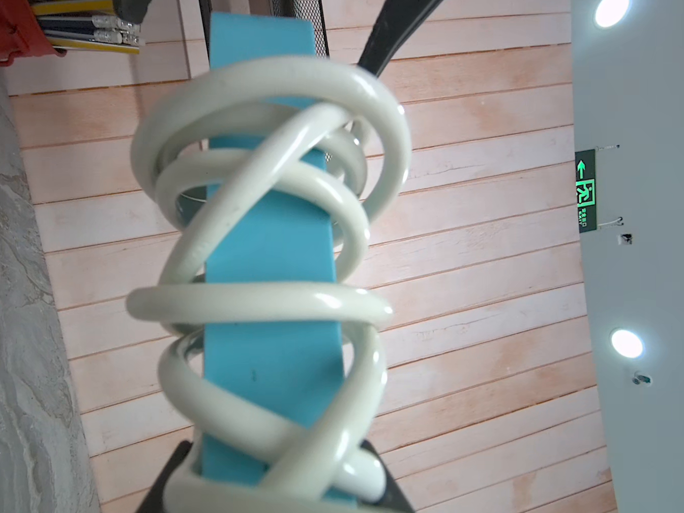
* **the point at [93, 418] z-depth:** 0.442 m
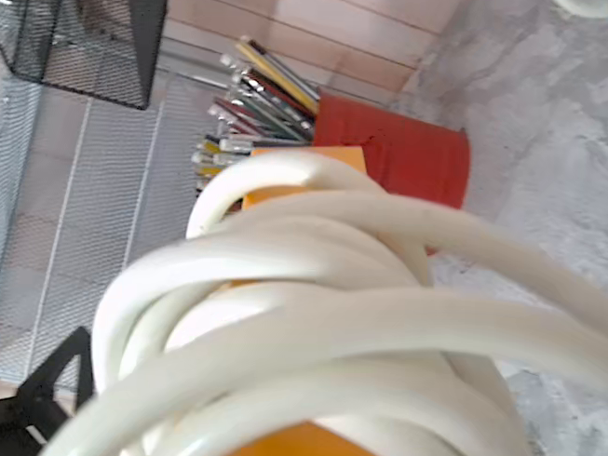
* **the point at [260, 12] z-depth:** 0.713 m
